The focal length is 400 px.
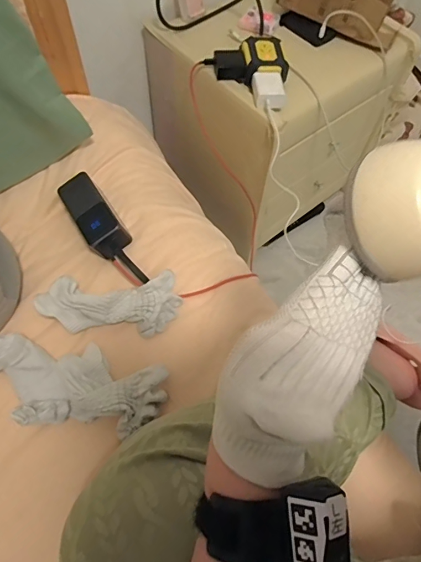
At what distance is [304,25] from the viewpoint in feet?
2.918

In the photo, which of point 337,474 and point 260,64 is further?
point 260,64

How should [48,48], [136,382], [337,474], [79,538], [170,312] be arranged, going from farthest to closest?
[48,48], [170,312], [136,382], [337,474], [79,538]

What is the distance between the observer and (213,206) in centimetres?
109.1

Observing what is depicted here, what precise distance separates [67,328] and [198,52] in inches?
24.54

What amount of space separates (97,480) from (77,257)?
352 mm

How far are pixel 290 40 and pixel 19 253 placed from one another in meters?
0.710

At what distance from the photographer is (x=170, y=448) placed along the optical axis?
34.1cm

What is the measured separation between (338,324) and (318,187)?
0.922m

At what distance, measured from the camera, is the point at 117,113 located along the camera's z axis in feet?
2.538

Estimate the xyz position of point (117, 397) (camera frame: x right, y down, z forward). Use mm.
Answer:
(-107, 133, 463)

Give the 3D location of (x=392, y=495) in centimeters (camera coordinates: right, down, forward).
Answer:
(22.2, 26.1, 48.6)

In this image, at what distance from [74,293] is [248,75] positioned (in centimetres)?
52.8

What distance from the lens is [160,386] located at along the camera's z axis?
0.512 metres

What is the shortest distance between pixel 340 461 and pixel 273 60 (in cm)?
69.3

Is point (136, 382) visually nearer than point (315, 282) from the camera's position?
No

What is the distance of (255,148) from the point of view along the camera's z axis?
2.692 feet

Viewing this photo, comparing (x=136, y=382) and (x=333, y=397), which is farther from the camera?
(x=136, y=382)

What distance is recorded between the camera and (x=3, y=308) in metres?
0.512

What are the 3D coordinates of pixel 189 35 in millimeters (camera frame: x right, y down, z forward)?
(-44, -514, 850)

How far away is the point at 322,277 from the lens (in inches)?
9.31

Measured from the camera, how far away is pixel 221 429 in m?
0.252

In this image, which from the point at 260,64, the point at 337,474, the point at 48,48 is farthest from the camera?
the point at 260,64
